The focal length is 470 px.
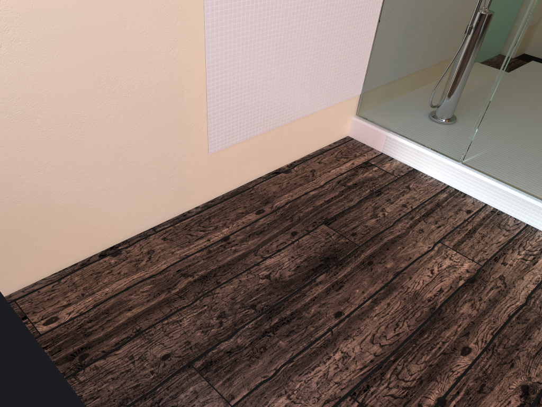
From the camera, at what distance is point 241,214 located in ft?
7.06

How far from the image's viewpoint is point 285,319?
1714 mm

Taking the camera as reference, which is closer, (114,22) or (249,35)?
(114,22)

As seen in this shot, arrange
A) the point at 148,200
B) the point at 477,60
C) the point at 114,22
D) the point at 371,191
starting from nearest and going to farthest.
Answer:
the point at 114,22 → the point at 148,200 → the point at 477,60 → the point at 371,191

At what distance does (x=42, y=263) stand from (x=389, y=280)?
4.39 feet

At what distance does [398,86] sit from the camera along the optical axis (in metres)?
2.42

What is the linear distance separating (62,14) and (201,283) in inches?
39.8

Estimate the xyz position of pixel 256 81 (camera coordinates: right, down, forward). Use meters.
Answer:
(-0.06, -0.59, 1.98)

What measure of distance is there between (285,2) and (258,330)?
4.15ft

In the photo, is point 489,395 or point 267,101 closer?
point 489,395

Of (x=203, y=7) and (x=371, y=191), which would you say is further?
(x=371, y=191)

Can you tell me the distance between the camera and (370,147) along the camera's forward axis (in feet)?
8.85

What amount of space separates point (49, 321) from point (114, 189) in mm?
521

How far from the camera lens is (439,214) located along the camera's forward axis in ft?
7.37

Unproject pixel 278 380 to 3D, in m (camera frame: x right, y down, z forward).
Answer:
(0.03, 0.52, 1.53)

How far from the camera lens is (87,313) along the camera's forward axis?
65.9 inches

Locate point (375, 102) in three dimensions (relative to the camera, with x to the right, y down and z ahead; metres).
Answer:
(0.57, -0.66, 2.57)

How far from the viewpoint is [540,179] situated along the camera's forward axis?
83.2 inches

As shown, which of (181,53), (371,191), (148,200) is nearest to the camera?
(181,53)

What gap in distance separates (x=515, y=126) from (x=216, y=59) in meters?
1.35

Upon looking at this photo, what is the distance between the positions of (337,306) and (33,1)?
4.48 ft

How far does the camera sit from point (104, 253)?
1.90 meters

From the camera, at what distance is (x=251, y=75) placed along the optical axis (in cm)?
194
